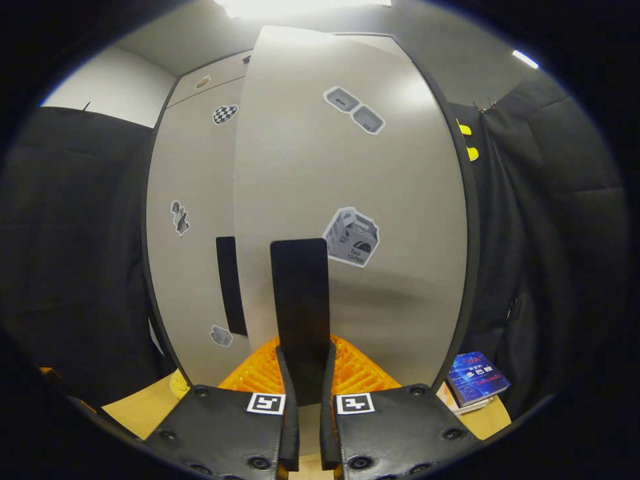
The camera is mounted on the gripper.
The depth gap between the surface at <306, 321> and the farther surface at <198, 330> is 51 millimetres.
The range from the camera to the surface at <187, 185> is 157 millimetres.
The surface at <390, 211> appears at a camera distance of 143 millimetres.
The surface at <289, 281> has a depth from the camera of 116 millimetres.
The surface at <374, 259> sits 140 millimetres from the camera.
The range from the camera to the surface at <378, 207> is 142 millimetres.
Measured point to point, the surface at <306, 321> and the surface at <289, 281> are 30 millimetres apart.
